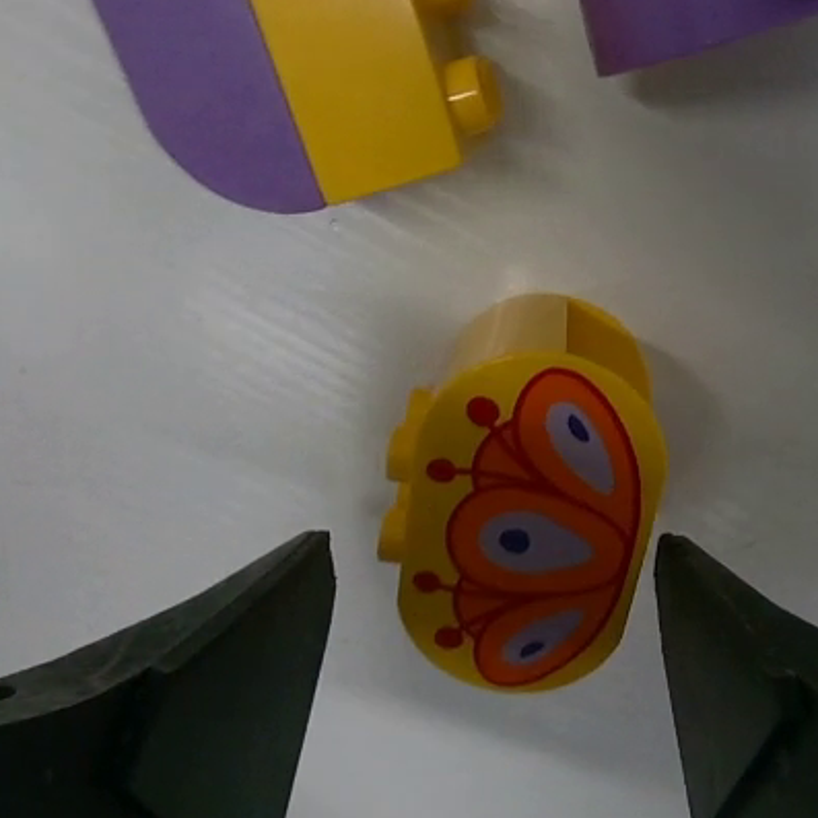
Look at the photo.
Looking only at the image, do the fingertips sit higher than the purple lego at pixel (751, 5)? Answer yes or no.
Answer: No.
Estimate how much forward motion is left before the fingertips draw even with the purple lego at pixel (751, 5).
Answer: The purple lego at pixel (751, 5): 1.2 centimetres.
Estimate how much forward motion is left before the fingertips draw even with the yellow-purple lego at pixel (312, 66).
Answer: The yellow-purple lego at pixel (312, 66): 1.7 centimetres.
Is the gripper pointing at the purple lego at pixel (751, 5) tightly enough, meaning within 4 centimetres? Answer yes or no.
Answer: no
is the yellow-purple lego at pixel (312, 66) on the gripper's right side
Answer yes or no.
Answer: no
